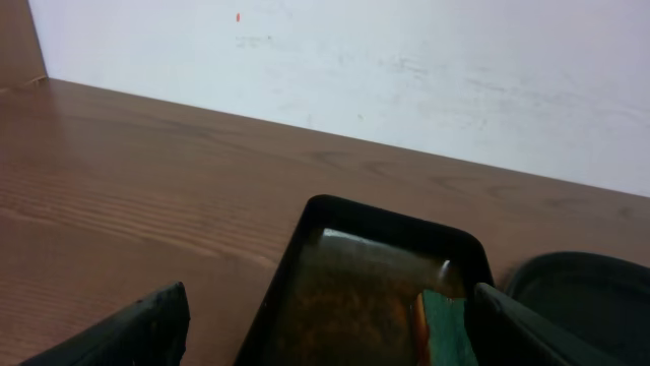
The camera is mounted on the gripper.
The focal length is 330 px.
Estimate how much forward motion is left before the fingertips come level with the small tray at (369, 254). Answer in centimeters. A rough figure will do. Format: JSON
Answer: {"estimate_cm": 21}
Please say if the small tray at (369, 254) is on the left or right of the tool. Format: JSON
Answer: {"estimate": "right"}
